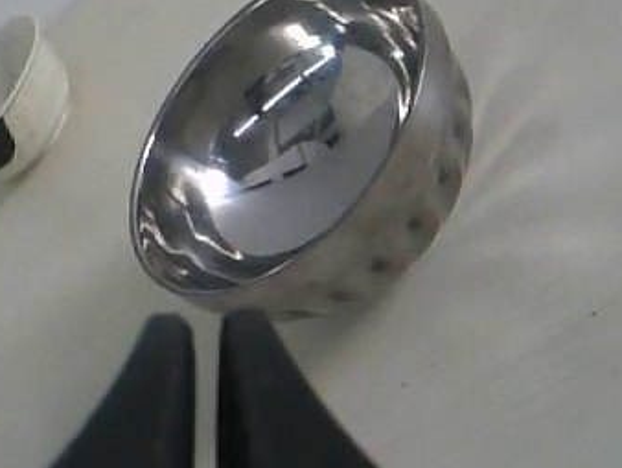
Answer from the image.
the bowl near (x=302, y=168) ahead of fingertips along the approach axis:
8.3 inches
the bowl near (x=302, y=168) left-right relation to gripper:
right
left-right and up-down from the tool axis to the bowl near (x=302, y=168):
1.5 inches right, then 2.3 inches down
